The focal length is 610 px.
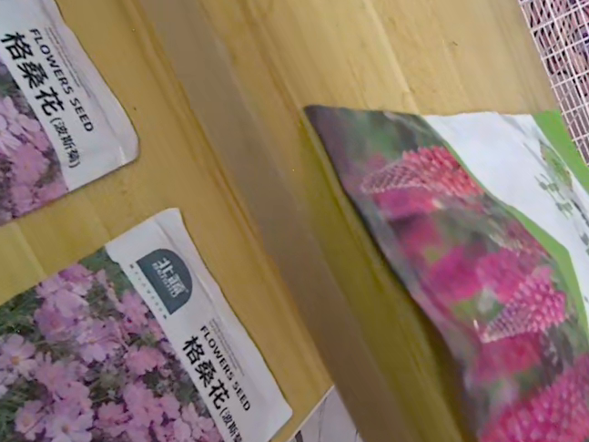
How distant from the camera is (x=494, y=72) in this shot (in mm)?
208

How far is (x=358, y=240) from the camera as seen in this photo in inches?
4.78

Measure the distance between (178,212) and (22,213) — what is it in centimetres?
6.8

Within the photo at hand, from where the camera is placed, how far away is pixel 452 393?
4.69 inches

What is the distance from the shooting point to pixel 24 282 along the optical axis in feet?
0.86

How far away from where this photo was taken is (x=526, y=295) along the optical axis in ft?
0.43

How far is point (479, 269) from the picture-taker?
127 mm

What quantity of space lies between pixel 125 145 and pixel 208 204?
0.05 m

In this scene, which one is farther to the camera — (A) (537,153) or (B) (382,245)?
(A) (537,153)

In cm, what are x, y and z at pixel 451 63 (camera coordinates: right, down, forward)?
(4.8, -4.5, 18.2)

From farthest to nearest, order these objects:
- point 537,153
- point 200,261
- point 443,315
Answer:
point 200,261 > point 537,153 > point 443,315

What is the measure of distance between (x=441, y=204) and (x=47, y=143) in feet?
0.62

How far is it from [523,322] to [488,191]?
0.04 m

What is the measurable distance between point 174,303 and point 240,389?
50 mm

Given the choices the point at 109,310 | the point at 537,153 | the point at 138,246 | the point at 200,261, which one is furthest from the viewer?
the point at 200,261

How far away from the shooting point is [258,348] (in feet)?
1.07

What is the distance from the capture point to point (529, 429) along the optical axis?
0.11 metres

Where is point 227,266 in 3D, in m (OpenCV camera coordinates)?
(-0.030, 0.021, 0.329)

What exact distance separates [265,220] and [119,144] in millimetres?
198

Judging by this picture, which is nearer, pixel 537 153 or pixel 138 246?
pixel 537 153

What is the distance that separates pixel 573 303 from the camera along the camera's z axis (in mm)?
143

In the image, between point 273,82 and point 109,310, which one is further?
point 109,310

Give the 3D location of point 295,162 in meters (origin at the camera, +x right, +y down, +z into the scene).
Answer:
(0.001, -0.010, 0.119)
